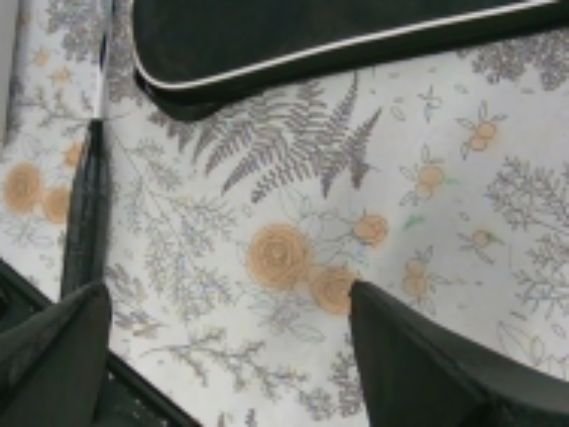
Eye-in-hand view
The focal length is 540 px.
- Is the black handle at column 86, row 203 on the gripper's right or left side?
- Left
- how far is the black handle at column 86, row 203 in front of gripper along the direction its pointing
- ~164 mm
